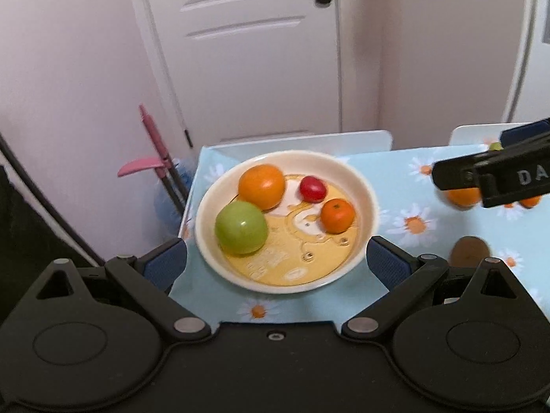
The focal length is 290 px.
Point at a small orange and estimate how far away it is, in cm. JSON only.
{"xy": [261, 184], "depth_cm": 33.2}
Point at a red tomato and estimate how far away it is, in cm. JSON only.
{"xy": [312, 187], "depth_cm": 34.4}
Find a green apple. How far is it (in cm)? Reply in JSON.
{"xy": [239, 223], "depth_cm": 28.5}
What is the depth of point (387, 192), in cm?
36.1
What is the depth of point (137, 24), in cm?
101.8
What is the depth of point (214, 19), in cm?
105.9
